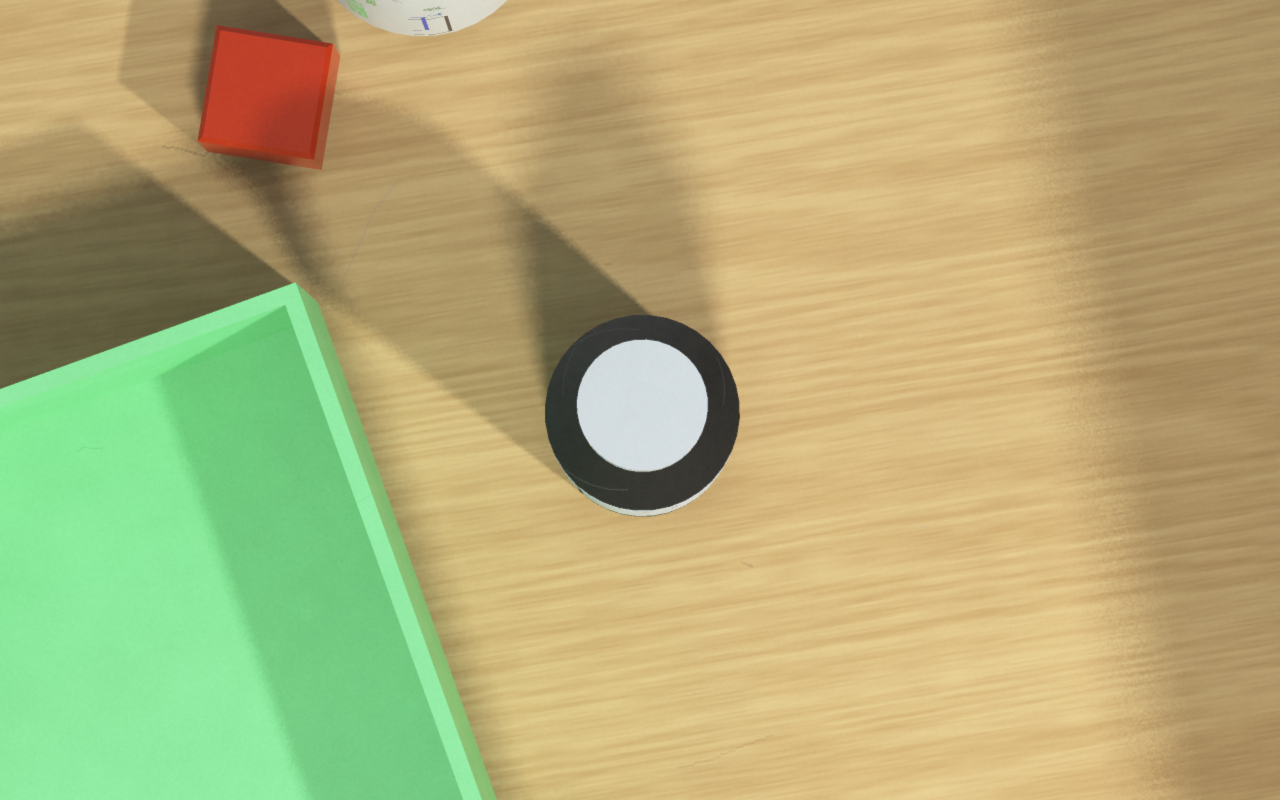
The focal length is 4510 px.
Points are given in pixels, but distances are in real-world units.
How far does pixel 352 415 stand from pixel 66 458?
3.21 inches

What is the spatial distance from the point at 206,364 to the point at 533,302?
0.282 ft

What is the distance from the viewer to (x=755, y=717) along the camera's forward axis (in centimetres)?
116.5

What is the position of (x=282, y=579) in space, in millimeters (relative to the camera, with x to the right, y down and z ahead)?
(-92, 46, 1163)

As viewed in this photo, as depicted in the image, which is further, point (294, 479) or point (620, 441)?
point (294, 479)

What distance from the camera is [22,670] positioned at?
45.75 inches

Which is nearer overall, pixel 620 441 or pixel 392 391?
pixel 620 441

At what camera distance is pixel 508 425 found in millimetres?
1168

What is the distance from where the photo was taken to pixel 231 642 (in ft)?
3.81

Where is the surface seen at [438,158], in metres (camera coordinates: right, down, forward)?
(-0.052, -0.063, 1.171)

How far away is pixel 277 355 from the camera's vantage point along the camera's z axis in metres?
1.17

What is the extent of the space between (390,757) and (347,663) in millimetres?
27

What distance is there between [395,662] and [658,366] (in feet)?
0.54

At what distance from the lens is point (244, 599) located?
116.3cm

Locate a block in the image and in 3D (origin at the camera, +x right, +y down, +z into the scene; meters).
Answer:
(269, 97), at (-0.094, -0.077, 1.141)

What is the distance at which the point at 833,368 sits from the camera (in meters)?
1.17

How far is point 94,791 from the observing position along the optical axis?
1.16 metres
